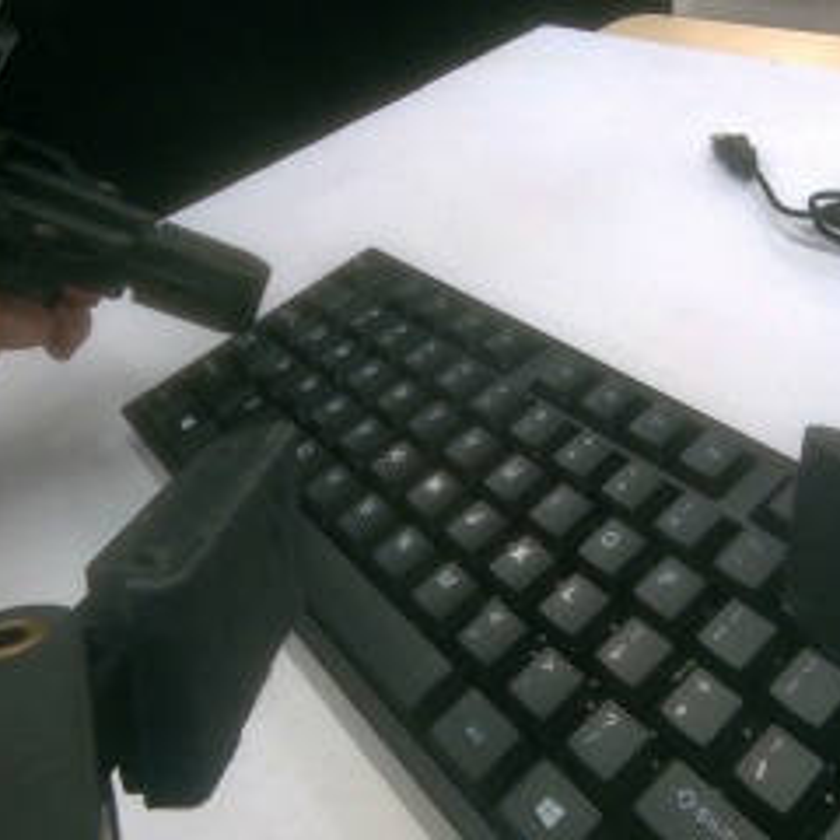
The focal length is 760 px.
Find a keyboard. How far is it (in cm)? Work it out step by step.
Location: (561, 645)
Opposite edges: (398, 755), (779, 452)
Size in pixels = √((779 - 398)² + (755 - 452)²) = 487 px
Real size ≈ 12.7 cm
Depth = focal length × real size / size in pixels = 760 × 12.7 / 487 = 19.8 cm
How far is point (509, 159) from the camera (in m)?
0.421
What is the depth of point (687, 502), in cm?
20.1
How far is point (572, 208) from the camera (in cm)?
36.8
